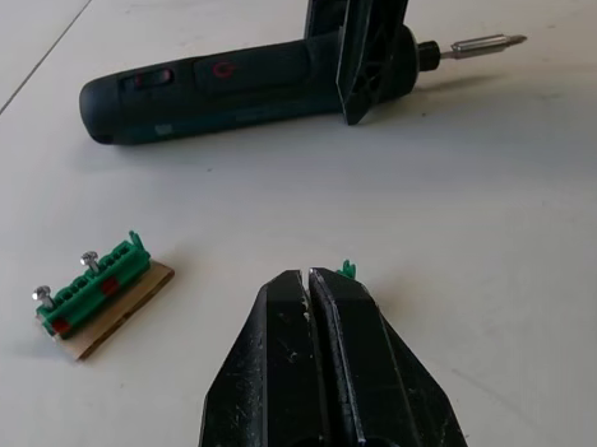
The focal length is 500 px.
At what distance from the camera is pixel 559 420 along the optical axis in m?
0.161

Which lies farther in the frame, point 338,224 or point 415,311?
point 338,224

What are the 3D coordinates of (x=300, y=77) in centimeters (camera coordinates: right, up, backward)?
(0.0, 7.3, -25.6)

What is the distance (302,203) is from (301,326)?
16.0 cm

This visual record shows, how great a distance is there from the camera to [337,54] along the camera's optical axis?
25.6 centimetres

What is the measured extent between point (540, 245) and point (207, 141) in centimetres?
16.6

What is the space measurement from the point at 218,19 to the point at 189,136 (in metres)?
0.138

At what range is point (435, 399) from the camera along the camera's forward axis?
67mm

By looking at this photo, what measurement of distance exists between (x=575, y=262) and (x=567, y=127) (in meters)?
0.088

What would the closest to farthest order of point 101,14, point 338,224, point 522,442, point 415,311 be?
1. point 522,442
2. point 415,311
3. point 338,224
4. point 101,14

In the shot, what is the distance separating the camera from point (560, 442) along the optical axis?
156mm

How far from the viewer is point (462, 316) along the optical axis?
188 mm

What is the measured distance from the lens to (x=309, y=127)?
0.884ft

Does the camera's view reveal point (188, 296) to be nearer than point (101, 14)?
Yes

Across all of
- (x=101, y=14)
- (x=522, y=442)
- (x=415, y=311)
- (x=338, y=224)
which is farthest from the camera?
(x=101, y=14)

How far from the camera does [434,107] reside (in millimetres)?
275

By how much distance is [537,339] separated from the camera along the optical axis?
7.12 inches

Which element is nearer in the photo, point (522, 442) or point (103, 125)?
point (522, 442)

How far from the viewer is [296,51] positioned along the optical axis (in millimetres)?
257

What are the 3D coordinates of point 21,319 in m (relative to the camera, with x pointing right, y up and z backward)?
(-0.114, -0.039, -0.195)

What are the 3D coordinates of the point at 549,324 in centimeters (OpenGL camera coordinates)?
(8.9, -3.6, -18.5)
